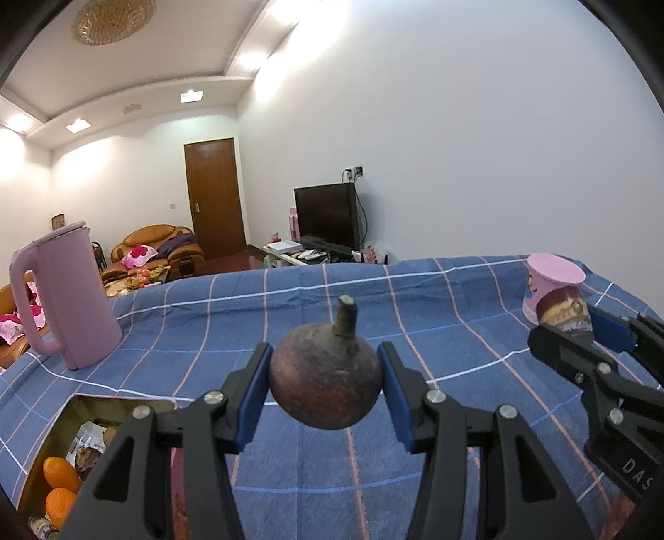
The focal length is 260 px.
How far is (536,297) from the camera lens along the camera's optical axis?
0.855 ft

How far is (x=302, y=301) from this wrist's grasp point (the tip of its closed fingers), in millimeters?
219

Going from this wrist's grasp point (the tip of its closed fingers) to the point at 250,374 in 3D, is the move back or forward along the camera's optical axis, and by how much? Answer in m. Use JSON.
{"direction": "back", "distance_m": 0.040}

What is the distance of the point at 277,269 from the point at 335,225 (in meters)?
1.395

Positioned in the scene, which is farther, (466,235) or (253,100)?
(253,100)

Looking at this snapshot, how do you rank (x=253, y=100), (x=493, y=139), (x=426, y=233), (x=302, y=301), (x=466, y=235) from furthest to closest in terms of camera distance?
(x=253, y=100) > (x=426, y=233) > (x=466, y=235) > (x=493, y=139) > (x=302, y=301)

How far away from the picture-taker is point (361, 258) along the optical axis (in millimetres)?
1457

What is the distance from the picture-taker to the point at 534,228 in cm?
72.1

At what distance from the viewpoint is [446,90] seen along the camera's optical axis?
828mm

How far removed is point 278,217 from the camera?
117.67 inches

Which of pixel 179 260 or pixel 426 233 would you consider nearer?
pixel 426 233

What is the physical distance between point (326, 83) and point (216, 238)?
3.240 metres

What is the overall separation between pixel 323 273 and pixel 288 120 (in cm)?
246.6

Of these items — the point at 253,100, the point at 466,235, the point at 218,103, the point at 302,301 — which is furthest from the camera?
the point at 218,103

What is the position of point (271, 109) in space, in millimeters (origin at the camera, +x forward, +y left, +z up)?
(2405, 621, 2044)

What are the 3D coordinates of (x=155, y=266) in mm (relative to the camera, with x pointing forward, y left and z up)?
(2416, 1917, 196)

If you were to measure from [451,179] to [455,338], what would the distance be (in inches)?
40.33

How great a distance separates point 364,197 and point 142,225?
360.0 cm

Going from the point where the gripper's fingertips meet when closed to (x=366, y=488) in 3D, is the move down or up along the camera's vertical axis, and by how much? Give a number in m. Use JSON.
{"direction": "down", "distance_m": 0.103}

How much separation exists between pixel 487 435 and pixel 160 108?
4718 millimetres

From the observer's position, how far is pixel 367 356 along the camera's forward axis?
0.098 m

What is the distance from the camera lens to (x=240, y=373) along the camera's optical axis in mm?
92

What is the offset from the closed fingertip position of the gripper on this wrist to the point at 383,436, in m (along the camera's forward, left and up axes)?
(0.040, -0.047, -0.086)

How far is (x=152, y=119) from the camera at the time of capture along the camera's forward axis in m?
2.797

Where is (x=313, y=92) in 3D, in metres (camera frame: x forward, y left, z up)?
(1.687, 0.098, 1.616)

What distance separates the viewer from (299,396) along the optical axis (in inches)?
3.47

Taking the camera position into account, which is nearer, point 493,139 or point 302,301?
point 302,301
